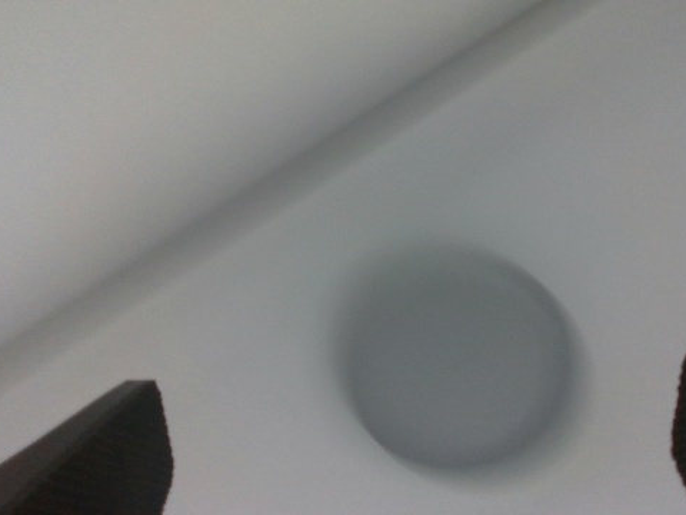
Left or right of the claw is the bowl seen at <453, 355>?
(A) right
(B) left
(A) right
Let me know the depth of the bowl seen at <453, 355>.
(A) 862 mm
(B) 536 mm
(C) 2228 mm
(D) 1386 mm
(B) 536 mm
